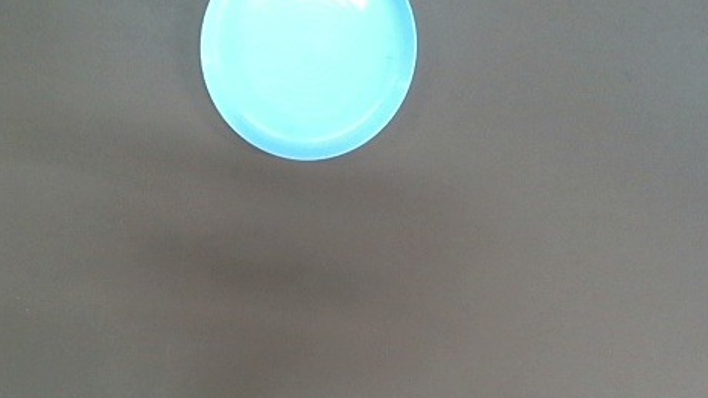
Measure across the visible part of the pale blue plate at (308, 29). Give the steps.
Real span ~ 18.6 cm
Edges: (201, 46), (416, 46)
Span in pixels = 416 - 201 = 215 px
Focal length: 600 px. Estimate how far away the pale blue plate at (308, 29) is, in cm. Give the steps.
Depth = focal length * real span / span in pixels = 600 * 18.6 / 215 = 51.9 cm
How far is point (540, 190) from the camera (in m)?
0.578
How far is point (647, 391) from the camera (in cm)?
66.9
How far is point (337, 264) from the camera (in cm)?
59.7
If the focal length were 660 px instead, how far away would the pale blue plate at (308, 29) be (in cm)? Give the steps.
Depth = focal length * real span / span in pixels = 660 * 18.6 / 215 = 57.1 cm
